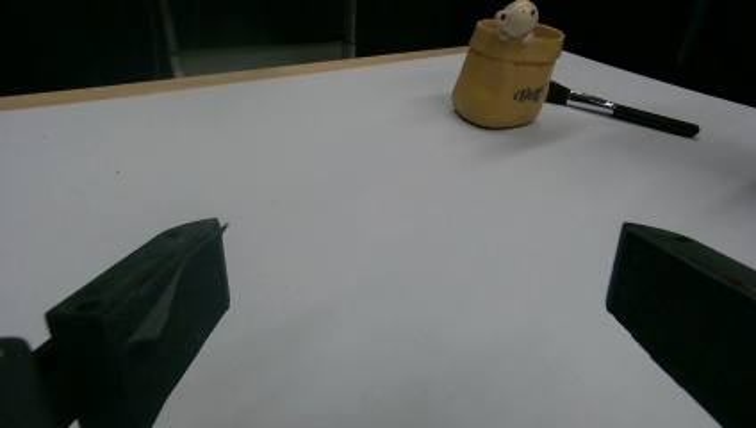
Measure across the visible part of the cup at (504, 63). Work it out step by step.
Real span ≈ 7.3 cm
Edge pixels: (468, 51), (549, 79)
Span in the image = √((549 - 468)² + (79 - 51)²) = 86 px
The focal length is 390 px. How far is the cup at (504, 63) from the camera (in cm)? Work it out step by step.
Distance from the camera = focal length · real span / span in the image = 390 · 7.3 / 86 = 33.1 cm
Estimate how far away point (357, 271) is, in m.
0.194
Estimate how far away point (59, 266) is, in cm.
18.0
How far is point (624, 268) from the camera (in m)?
0.082
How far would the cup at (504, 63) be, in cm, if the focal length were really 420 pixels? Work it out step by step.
Distance from the camera = focal length · real span / span in the image = 420 · 7.3 / 86 = 35.7 cm
